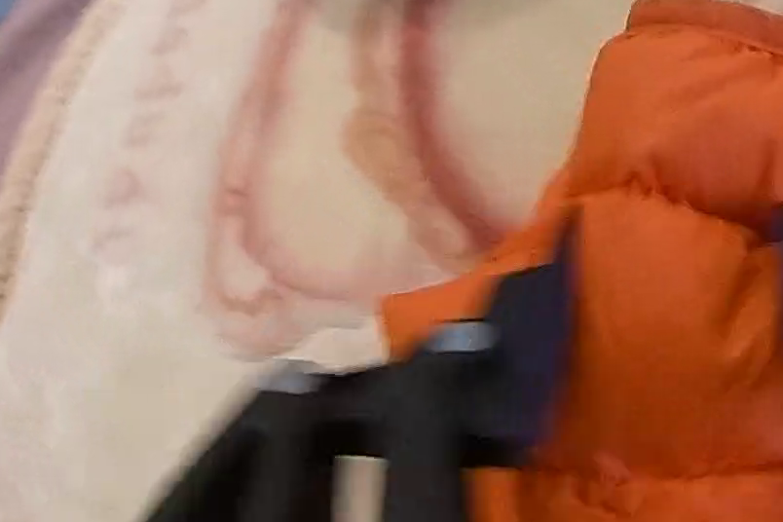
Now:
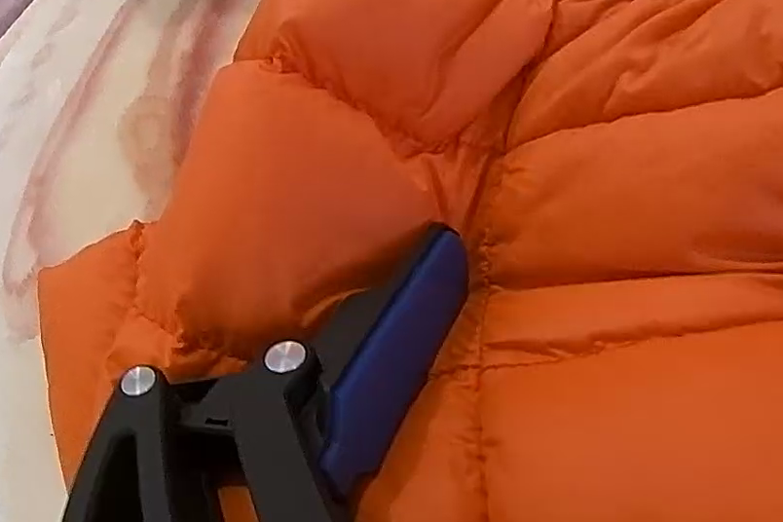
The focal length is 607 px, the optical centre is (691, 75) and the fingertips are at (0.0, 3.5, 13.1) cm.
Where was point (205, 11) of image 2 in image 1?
[400, 23]
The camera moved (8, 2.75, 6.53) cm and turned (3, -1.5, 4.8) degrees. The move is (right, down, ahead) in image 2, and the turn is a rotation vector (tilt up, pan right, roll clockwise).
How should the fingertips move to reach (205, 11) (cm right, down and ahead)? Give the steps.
Match in image 1: (400, 23)
Lens distortion: too large to triangulate
Depth ≈ 20.0 cm
Right of the camera ≈ -21.3 cm
Down from the camera ≈ -2.8 cm
From the fingertips = (right, down, depth) - fingertips = (-21.3, -2.8, 20.0) - (0.0, 3.5, 13.1) = (-21.3, -6.3, 6.9) cm
Between the fingers? no
